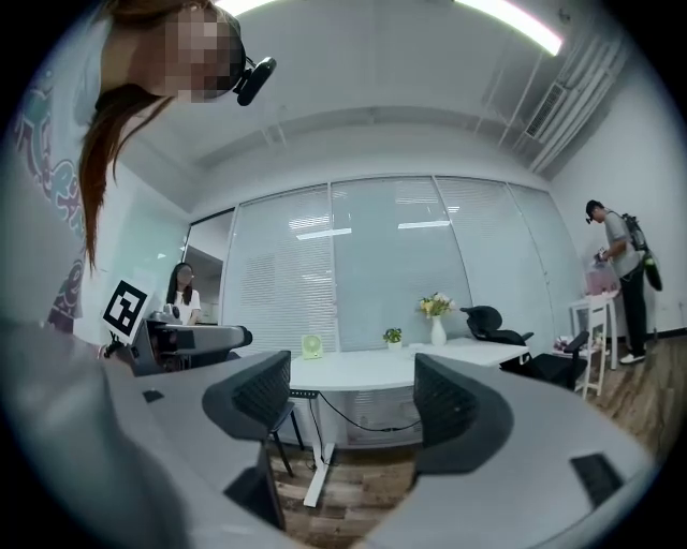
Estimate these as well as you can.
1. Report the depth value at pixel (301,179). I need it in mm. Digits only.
1521
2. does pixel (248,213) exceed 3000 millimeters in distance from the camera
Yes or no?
no
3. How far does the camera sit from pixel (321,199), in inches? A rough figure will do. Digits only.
57
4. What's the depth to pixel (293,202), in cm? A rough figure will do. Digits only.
149
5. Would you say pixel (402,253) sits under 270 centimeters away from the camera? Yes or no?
yes
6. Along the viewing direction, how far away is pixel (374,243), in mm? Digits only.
1278
